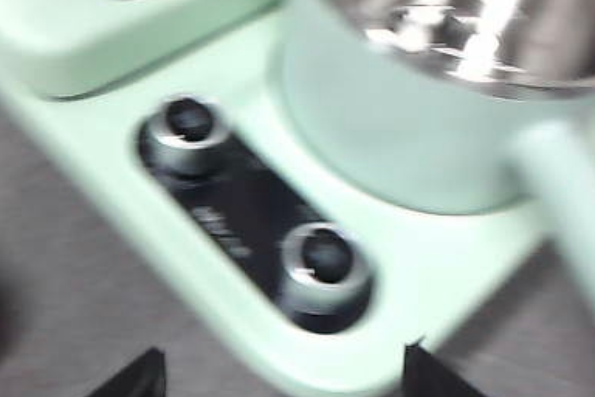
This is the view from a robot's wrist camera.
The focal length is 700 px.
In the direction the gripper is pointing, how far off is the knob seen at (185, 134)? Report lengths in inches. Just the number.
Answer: 7.4
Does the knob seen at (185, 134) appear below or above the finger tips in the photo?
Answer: above
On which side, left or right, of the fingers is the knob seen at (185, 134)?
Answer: left
